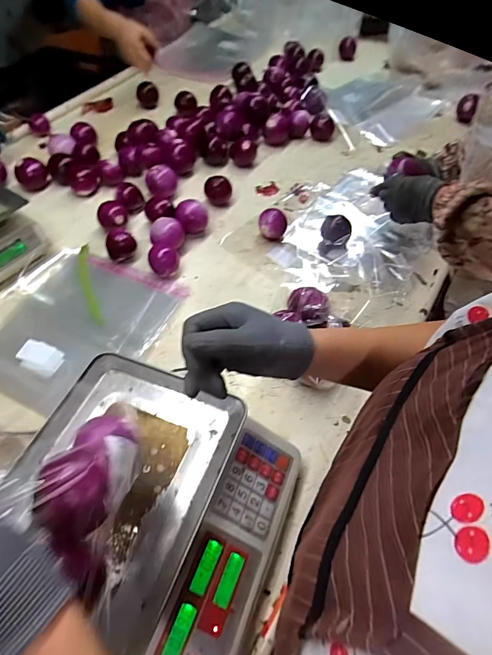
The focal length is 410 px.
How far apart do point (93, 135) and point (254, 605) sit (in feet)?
3.697

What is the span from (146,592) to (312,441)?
0.305 meters

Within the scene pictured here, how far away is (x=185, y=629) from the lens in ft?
1.439

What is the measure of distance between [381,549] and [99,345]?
631 mm

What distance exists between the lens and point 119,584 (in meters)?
0.431

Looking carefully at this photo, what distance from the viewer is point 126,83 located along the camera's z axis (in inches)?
47.79

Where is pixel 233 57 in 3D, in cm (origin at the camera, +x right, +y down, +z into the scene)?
(-4.8, -108.6, 165.0)

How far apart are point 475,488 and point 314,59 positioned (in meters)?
1.373

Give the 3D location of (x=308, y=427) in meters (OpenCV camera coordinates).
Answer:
(0.098, 0.157, 0.643)

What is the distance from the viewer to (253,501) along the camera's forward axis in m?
0.527

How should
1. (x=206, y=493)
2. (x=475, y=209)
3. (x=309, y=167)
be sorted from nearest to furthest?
1. (x=206, y=493)
2. (x=475, y=209)
3. (x=309, y=167)

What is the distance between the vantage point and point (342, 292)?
0.797 m

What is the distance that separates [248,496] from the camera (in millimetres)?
527

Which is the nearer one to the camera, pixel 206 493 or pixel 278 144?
pixel 206 493

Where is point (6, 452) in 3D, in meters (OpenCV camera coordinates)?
(-0.356, 0.186, 0.610)

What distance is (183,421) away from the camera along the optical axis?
1.784 ft

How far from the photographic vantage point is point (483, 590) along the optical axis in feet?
0.555

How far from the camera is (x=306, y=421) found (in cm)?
65.0

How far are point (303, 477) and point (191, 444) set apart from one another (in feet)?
0.600

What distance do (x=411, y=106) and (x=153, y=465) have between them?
1.181 meters

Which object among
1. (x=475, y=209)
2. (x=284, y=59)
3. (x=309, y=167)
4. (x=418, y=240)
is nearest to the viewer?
(x=475, y=209)

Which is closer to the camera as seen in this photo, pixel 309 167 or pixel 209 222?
pixel 209 222
